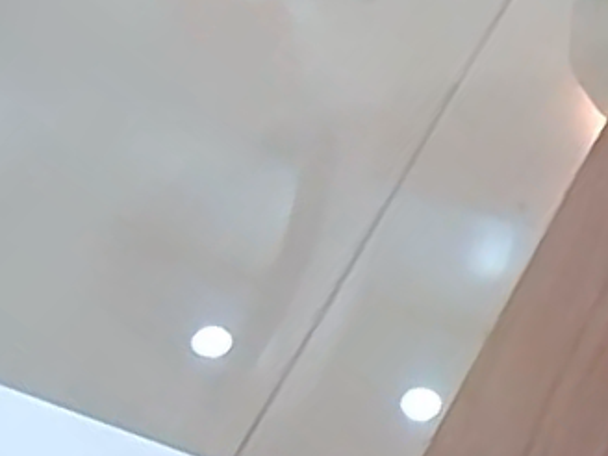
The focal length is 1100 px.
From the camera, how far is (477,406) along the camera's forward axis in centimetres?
47.9

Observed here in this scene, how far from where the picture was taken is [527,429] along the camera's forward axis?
0.47 metres

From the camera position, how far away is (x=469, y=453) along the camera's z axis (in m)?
0.46

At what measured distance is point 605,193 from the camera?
22.90 inches

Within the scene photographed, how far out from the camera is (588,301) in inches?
20.53

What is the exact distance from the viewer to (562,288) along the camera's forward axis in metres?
0.53

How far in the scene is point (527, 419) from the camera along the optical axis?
473 mm
